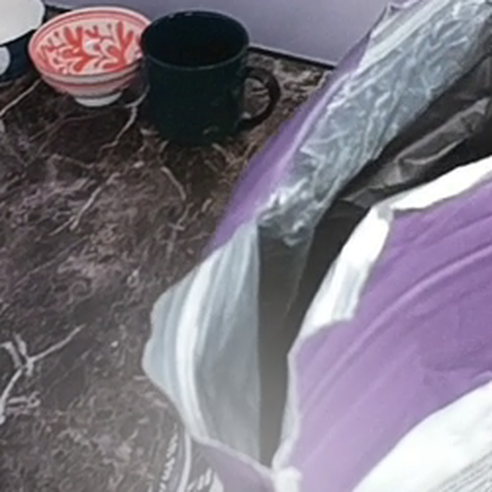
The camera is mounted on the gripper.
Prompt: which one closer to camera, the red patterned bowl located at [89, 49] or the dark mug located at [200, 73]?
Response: the dark mug

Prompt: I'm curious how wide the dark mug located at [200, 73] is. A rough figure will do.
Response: 113 mm

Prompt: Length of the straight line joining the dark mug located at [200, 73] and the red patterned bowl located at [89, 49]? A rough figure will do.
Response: 167 mm

